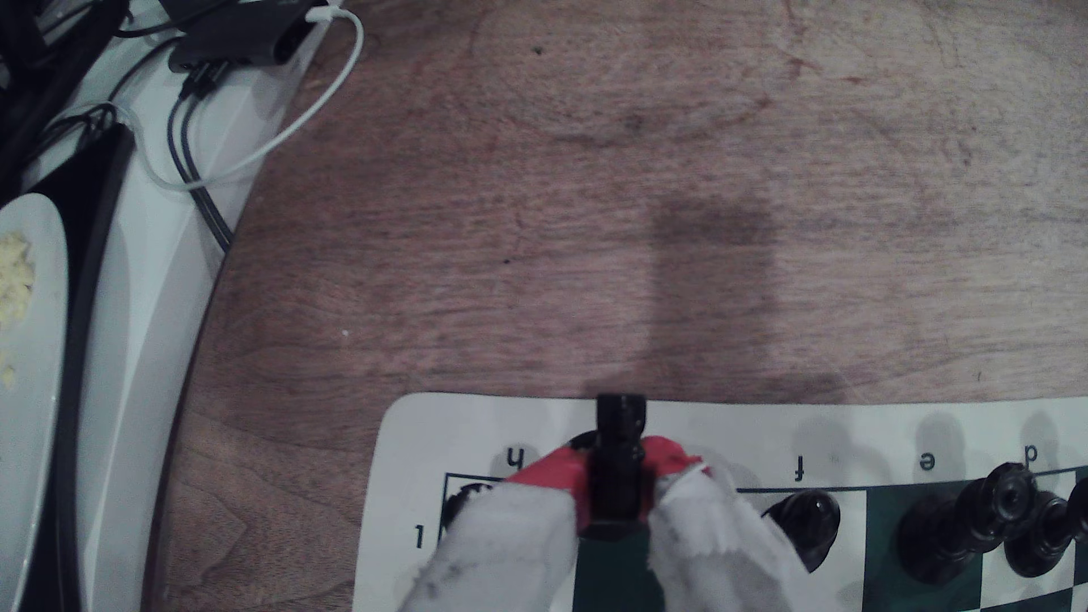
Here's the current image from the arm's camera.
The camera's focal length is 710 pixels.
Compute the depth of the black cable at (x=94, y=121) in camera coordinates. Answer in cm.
About 32.6 centimeters
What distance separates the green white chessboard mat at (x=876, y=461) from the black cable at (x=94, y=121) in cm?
About 45.1 centimeters
